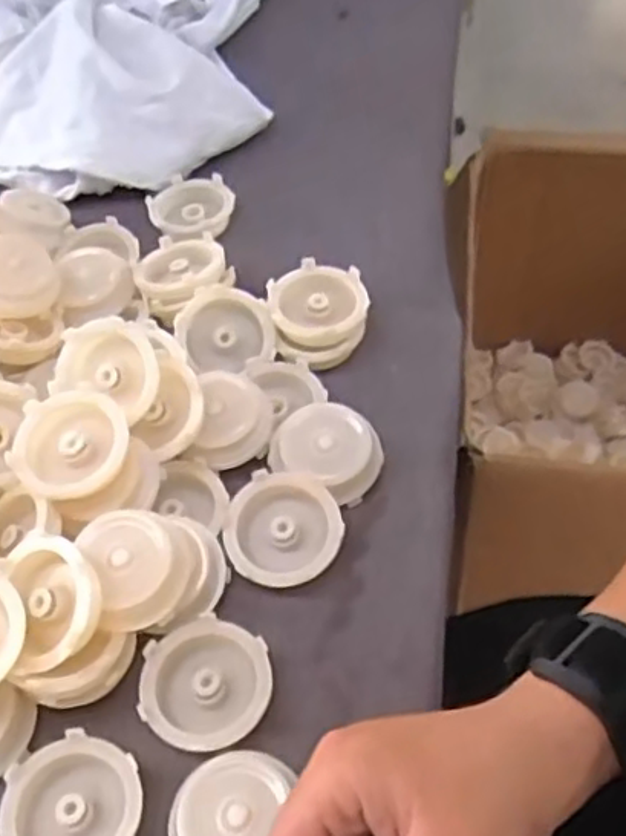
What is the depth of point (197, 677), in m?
0.352
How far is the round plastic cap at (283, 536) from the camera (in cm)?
39.8
